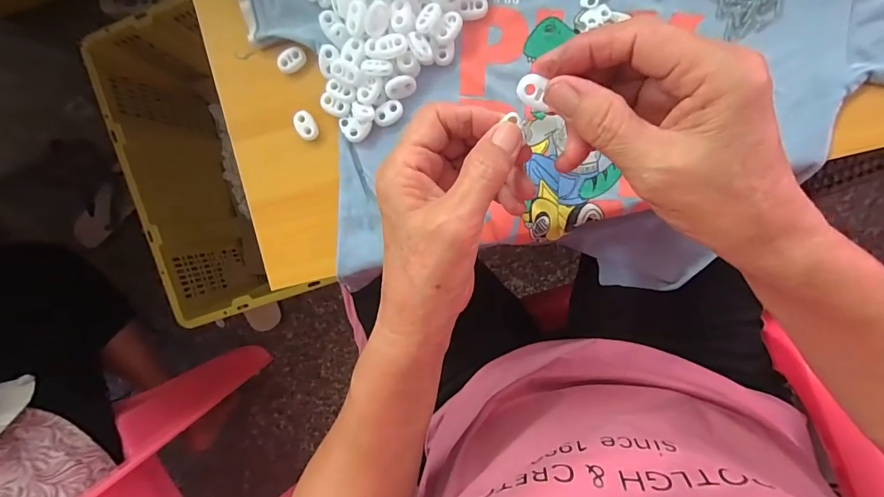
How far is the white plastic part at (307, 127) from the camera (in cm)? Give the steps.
Endpoints: (297, 111), (313, 140)
True size ≈ 2.5 cm
Size in pixels = √((313 - 297)² + (140 - 111)²) = 33 px
Focal length ≈ 420 px
Distance from the camera = focal length · true size / size in pixels = 420 · 2.5 / 33 = 31.8 cm
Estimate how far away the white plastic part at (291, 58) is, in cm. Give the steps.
Endpoints: (278, 68), (305, 52)
True size ≈ 2.3 cm
Size in pixels = √((305 - 278)² + (68 - 52)²) = 31 px
Distance from the camera = focal length · true size / size in pixels = 420 · 2.3 / 31 = 31.2 cm
